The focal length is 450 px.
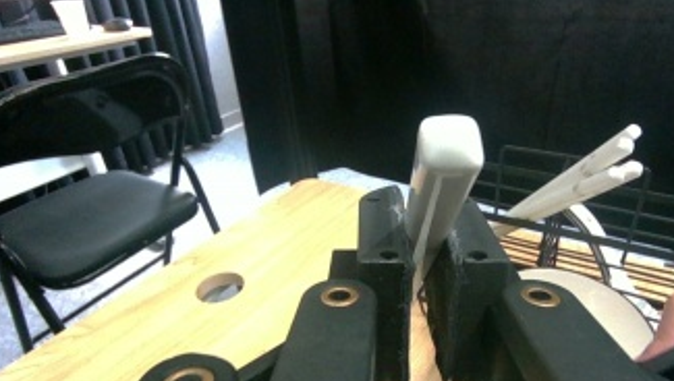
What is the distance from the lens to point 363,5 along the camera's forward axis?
4.652 ft

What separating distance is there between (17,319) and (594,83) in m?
1.458

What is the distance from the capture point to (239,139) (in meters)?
2.631

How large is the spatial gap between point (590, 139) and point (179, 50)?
192.7 centimetres

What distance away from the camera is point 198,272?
50.7cm

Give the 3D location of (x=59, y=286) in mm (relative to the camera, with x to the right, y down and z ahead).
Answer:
(-530, 186, 893)

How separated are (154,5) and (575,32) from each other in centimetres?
184.8

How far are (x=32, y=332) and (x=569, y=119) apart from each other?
164.5cm

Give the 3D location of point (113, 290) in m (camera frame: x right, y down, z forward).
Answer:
(-0.681, 0.309, 1.414)

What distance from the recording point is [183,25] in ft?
7.562

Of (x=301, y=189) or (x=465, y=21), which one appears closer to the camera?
(x=301, y=189)

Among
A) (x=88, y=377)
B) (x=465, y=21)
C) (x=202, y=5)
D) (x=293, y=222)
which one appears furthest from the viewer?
(x=202, y=5)

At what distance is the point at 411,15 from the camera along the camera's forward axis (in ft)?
4.375

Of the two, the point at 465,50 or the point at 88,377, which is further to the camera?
the point at 465,50

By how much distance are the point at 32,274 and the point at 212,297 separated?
60.4 cm

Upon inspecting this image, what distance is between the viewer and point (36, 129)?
0.790 metres

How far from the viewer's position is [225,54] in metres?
2.638

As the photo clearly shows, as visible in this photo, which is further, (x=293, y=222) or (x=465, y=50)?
(x=465, y=50)

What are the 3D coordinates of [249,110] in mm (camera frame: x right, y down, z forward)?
(-277, -256, 1495)

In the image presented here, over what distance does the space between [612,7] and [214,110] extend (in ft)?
6.727

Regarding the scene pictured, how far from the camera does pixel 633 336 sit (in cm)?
25.4

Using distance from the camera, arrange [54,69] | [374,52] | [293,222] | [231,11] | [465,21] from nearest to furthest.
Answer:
[293,222] → [465,21] → [231,11] → [374,52] → [54,69]

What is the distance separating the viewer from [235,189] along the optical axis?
6.806 ft
